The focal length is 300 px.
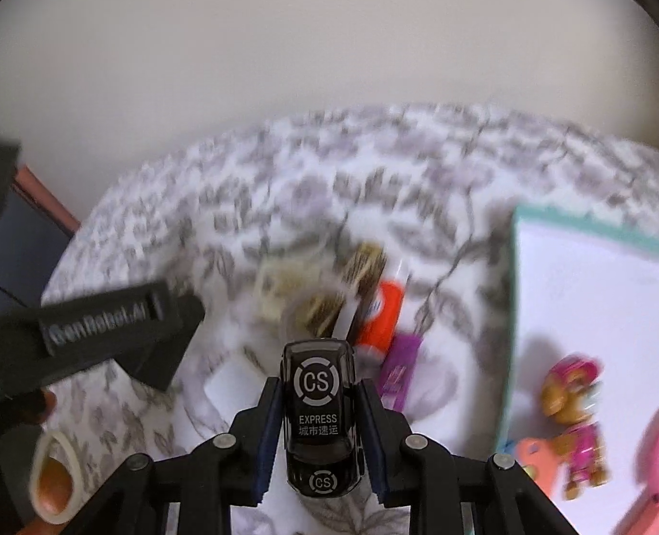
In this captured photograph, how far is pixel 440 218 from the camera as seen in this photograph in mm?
230

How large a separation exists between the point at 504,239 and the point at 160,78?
0.613m

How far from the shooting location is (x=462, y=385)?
15.6 centimetres

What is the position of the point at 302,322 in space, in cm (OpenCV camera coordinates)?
(-1.8, 3.6, 19.3)

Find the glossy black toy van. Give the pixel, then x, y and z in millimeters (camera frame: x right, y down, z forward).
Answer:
(321, 419), at (-3, 55, 97)

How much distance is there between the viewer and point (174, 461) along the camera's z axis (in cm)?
6.2

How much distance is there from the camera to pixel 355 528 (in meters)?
0.122

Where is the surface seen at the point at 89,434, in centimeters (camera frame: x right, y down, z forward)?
(-27.5, 17.9, 21.2)

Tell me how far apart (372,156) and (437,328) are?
0.202 metres

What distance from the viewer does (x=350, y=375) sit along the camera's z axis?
10.8 centimetres

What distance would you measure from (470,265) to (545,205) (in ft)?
0.341

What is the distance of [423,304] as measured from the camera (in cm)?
19.4

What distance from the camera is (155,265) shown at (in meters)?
0.325

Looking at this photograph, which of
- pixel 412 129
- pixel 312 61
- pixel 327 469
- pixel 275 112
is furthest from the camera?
pixel 275 112

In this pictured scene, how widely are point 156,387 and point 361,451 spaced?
11.2cm

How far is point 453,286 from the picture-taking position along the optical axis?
7.65 inches

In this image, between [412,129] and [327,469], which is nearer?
[327,469]

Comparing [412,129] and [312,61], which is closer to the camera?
[412,129]
